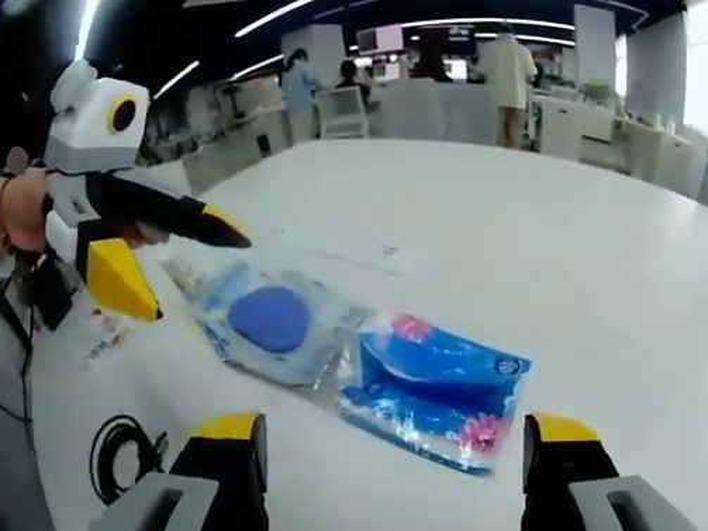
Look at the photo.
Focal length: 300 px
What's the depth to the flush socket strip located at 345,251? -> ~40.0 centimetres
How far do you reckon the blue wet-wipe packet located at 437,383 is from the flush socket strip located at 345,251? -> ~24.2 centimetres
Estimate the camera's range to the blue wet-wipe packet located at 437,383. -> ~19.1 centimetres
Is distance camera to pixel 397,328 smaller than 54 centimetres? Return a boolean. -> True
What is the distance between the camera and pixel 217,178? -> ~413.7 centimetres
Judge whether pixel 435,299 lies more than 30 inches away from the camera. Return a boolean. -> False
